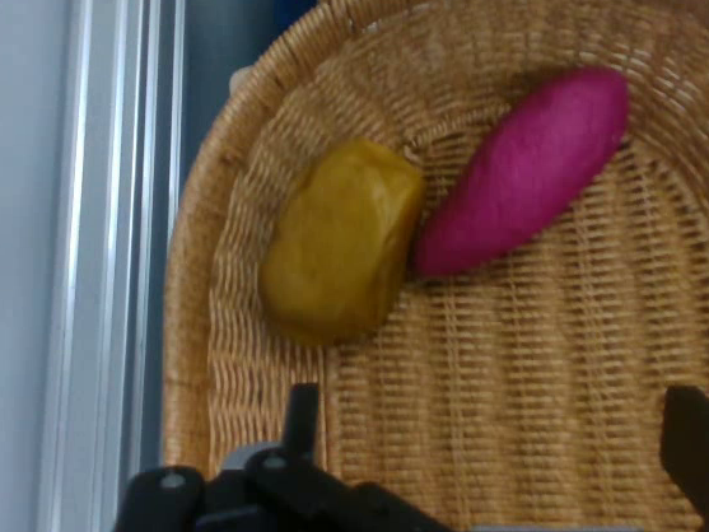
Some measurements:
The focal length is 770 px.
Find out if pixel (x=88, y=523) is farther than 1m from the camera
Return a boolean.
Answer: false
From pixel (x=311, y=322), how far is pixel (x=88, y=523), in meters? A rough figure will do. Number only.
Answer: 0.17
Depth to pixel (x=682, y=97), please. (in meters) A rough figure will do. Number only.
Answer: 0.31
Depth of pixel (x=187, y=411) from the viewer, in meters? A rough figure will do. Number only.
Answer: 0.32
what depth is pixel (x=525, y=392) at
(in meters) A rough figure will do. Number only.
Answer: 0.34
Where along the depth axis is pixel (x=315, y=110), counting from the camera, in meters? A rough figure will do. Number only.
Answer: 0.35
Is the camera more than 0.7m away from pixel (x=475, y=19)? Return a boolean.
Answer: false
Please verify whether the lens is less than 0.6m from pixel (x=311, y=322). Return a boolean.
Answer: true
